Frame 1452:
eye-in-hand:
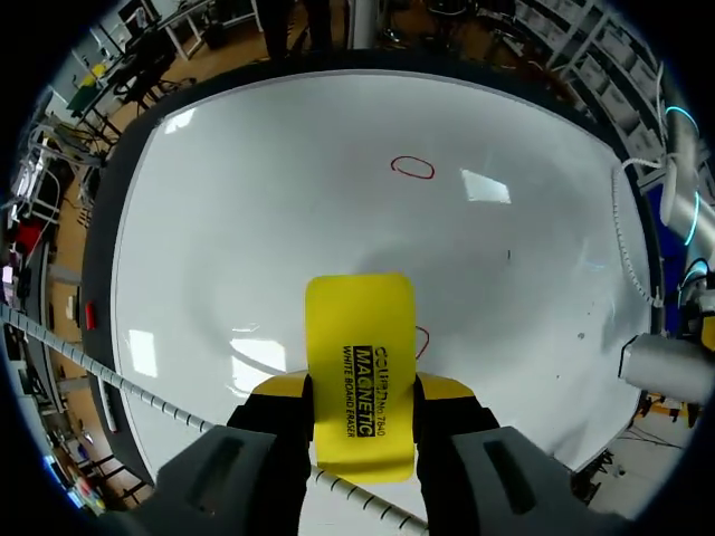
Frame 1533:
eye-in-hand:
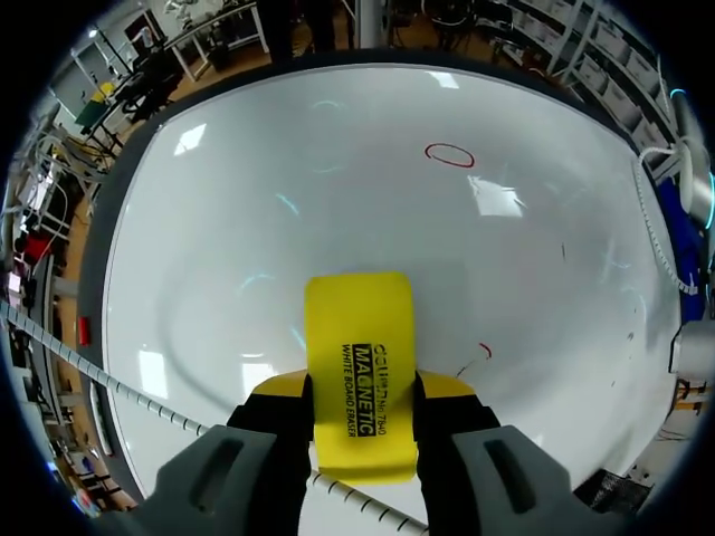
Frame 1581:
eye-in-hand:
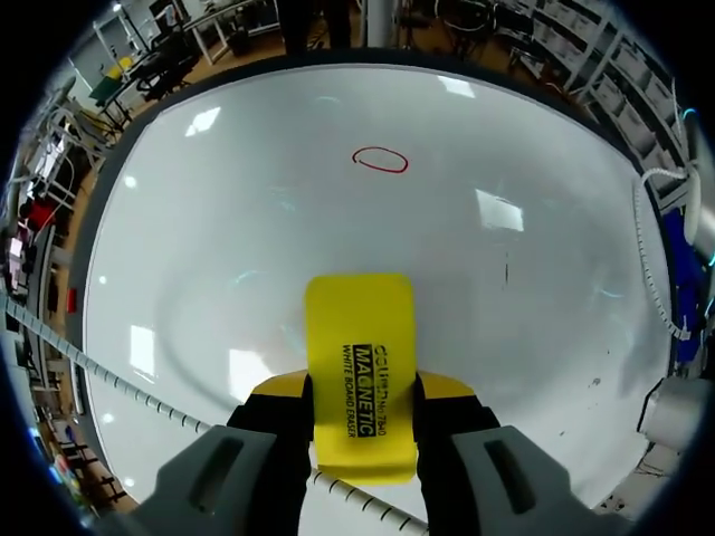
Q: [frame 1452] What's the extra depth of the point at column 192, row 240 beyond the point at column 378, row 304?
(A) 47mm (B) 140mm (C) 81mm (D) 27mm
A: (C) 81mm
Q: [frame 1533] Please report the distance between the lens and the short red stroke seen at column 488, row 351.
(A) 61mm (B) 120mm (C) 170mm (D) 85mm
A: (B) 120mm
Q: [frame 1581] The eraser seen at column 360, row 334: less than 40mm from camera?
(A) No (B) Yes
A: (A) No
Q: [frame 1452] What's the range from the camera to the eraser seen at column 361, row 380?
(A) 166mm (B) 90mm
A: (B) 90mm
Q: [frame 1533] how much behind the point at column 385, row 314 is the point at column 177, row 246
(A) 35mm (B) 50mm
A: (B) 50mm
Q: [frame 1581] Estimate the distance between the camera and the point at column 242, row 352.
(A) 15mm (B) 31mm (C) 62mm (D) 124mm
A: (D) 124mm
